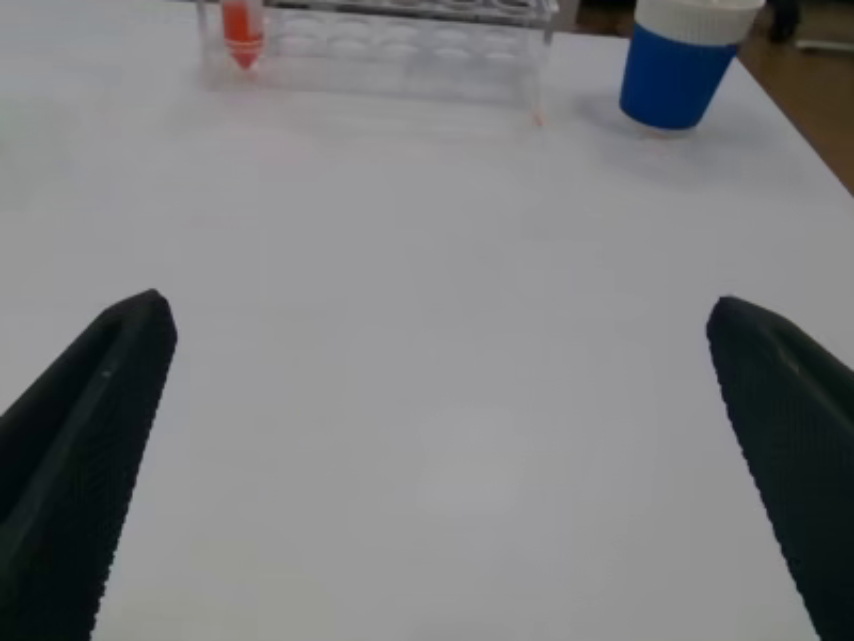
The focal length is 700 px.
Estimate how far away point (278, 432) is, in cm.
28.1
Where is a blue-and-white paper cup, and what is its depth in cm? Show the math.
Pixel: (697, 7)
Opposite edges: (632, 41), (731, 59)
Span in the image = √((731 - 632)² + (59 - 41)²) = 101 px
Actual span ≈ 6.3 cm
Distance = focal length · actual span / span in the image = 700 · 6.3 / 101 = 43.7 cm
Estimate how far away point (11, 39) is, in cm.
53.0
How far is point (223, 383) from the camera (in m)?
0.298
